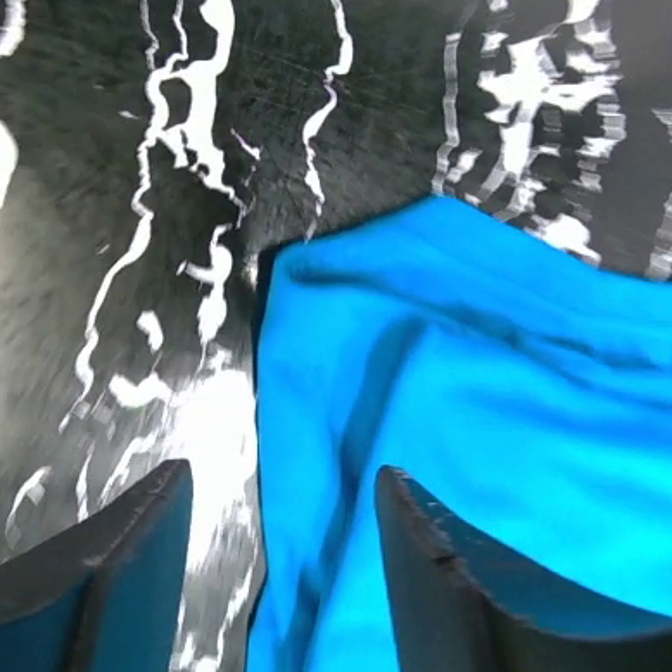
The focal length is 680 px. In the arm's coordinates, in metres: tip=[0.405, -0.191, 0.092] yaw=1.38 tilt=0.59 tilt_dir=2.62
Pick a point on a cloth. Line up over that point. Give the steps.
Cloth: at (638, 431)
Spot straight below the gripper: (233, 382)
Error right in the picture ≈ 0.136 m
Error up in the picture ≈ -0.015 m
Picture right, in the arm's axes = (cos(yaw), sin(yaw)) = (cos(1.38), sin(1.38)) = (0.190, 0.982)
Picture up, in the arm's axes = (-sin(yaw), cos(yaw)) = (-0.982, 0.190)
Move = error right * picture right + error up * picture up = 0.136 * (0.190, 0.982) + (-0.015) * (-0.982, 0.190) = (0.041, 0.131) m
Target = tip + move = (0.405, -0.191) + (0.041, 0.131) = (0.446, -0.060) m
Distance to move = sqrt(0.041^2 + 0.131^2) = 0.137 m
Already lined up (within 0.02 m)? 0.137 >= 0.02, so no
